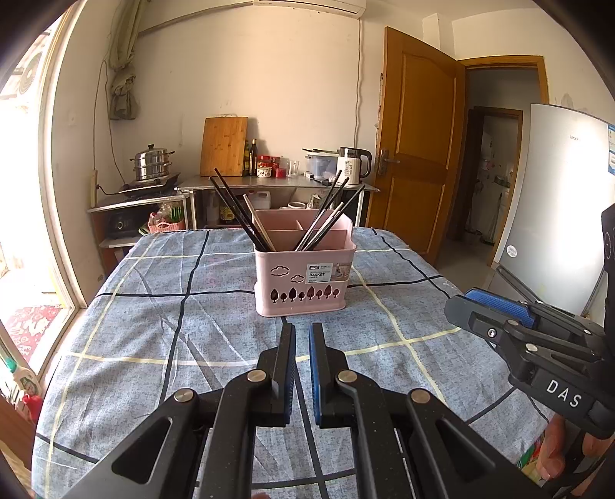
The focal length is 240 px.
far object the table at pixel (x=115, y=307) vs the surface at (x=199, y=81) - The surface at (x=199, y=81)
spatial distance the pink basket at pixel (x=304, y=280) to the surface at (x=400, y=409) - 28.5cm
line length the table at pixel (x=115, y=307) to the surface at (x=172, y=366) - 18.8cm
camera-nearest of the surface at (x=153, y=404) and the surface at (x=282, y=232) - The surface at (x=153, y=404)
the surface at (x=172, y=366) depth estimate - 25.0cm
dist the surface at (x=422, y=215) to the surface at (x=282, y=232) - 165.6cm
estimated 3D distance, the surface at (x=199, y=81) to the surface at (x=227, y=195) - 164.7cm
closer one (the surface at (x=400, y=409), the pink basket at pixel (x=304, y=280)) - The surface at (x=400, y=409)
